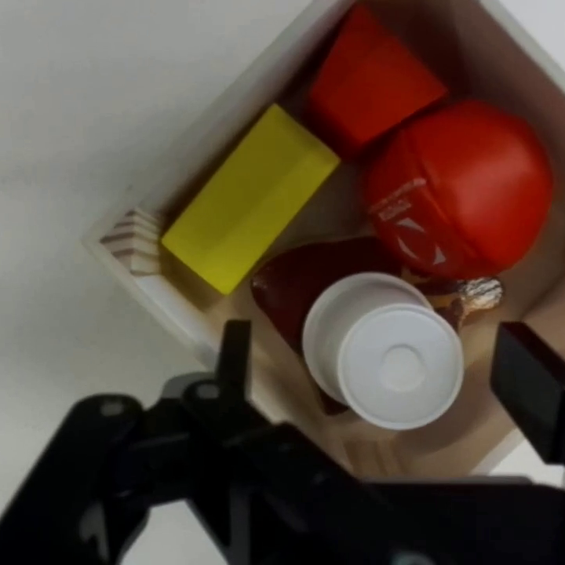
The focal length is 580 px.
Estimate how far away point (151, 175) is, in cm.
22.4
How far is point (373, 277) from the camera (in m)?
0.20
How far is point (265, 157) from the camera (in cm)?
19.0
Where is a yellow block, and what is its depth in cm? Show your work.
Location: (267, 179)
Edges: (192, 269), (307, 131)
Apparent size = sqrt((307 - 192)^2 + (269 - 131)^2) = 180 px
Physical size ≈ 6.0 cm
Distance from the camera = focal length * physical size / apparent size = 580 * 6.0 / 180 = 19.3 cm
